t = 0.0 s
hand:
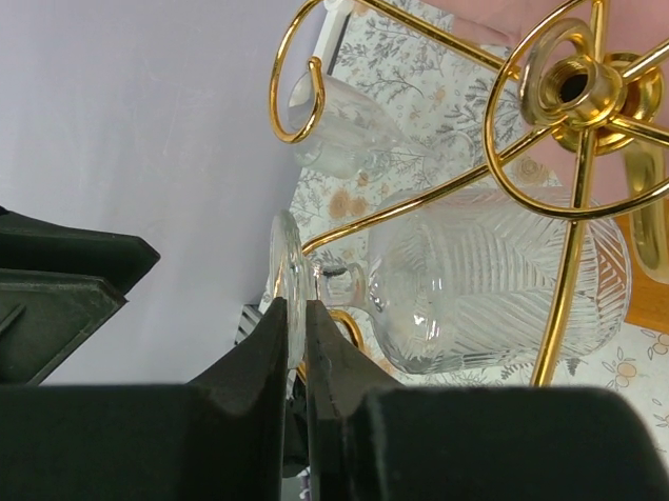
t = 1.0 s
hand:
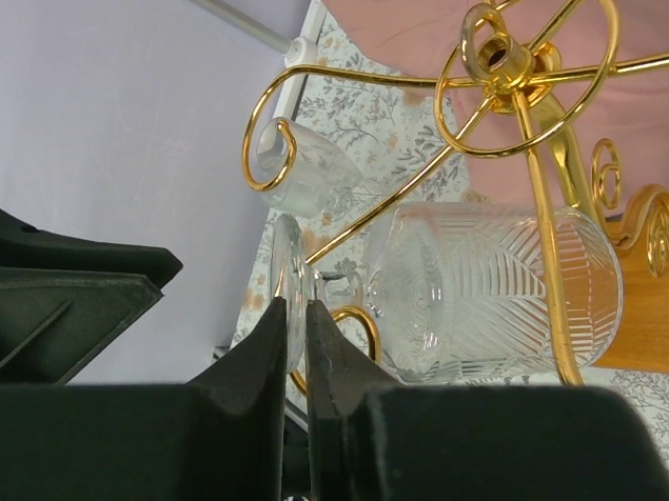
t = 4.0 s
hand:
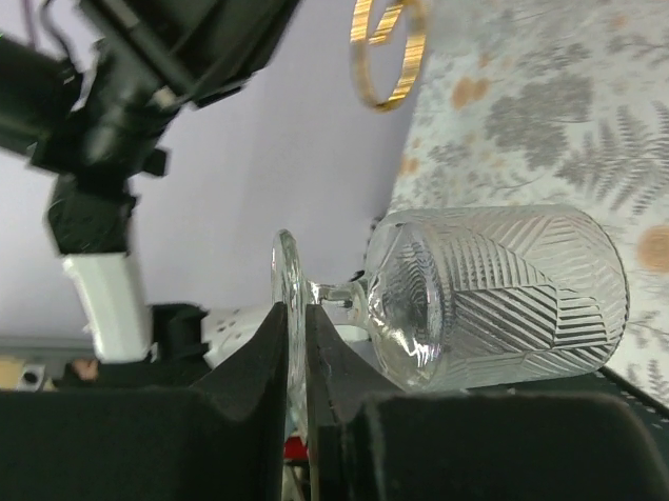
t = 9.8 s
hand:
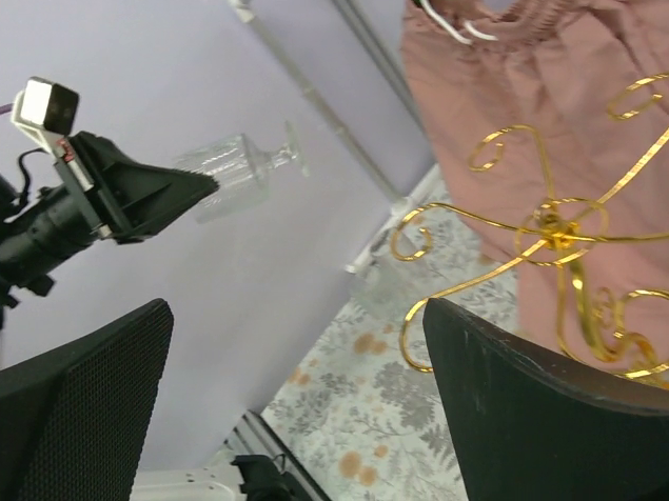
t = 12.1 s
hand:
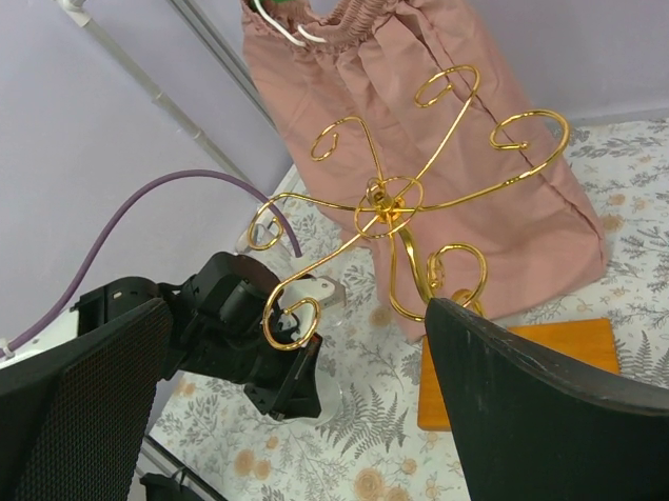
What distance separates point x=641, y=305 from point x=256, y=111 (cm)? 80.5 cm.
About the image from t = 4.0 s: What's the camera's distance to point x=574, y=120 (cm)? 48.7 cm.
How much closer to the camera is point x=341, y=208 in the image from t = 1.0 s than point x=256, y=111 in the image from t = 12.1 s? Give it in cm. 35.9 cm.
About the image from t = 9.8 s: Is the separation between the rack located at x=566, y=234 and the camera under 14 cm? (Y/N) N.
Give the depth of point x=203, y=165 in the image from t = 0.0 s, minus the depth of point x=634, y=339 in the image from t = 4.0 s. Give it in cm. 28.7 cm.
